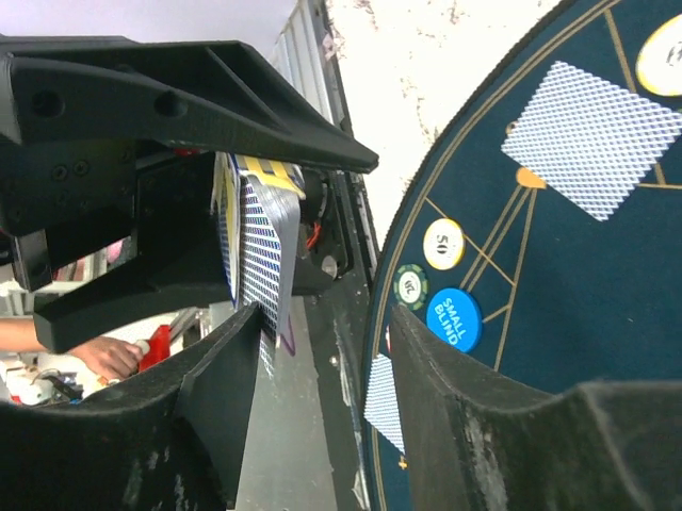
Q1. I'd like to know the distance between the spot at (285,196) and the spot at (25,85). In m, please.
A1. It comes to 0.07 meters.

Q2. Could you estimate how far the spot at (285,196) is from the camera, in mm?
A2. Close to 129 millimeters.

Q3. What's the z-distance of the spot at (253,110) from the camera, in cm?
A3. It's 16 centimeters away.

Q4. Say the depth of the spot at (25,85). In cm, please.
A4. 10 centimeters or so.

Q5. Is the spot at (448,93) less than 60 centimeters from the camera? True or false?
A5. true

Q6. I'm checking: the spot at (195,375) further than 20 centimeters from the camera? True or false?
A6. false

